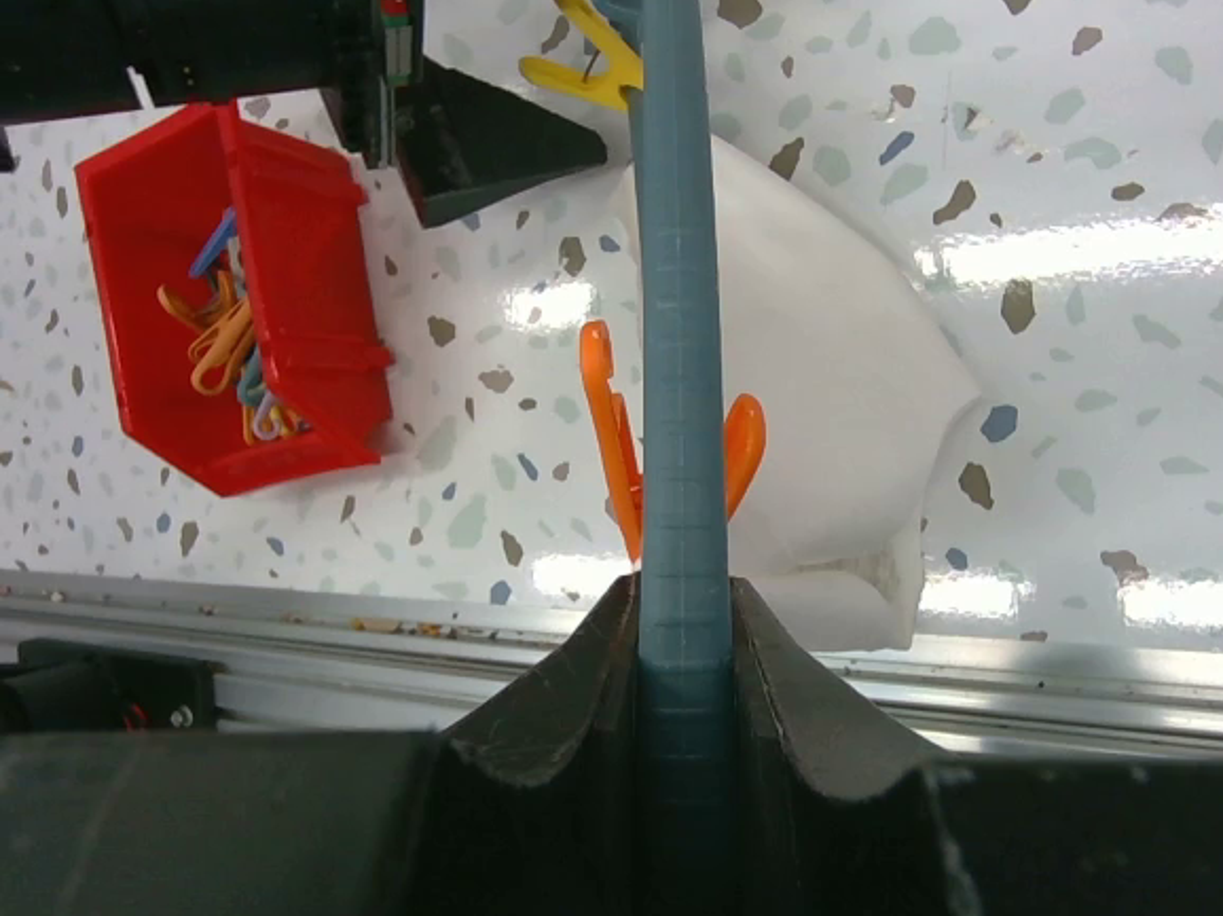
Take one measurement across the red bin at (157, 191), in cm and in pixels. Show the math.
Physical size ≈ 13.2 cm
Edges: (104, 319), (364, 273)
Apparent size = √((364 − 104)² + (319 − 273)²) = 264 px
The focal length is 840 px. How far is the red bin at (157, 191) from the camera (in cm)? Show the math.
Distance from the camera = focal length × physical size ÷ apparent size = 840 × 13.2 ÷ 264 = 42.0 cm
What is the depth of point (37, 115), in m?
0.241
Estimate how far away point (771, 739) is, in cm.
7.6
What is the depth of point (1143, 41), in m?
0.296
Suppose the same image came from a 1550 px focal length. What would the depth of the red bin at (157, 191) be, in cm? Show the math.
Distance from the camera = focal length × physical size ÷ apparent size = 1550 × 13.2 ÷ 264 = 77.5 cm
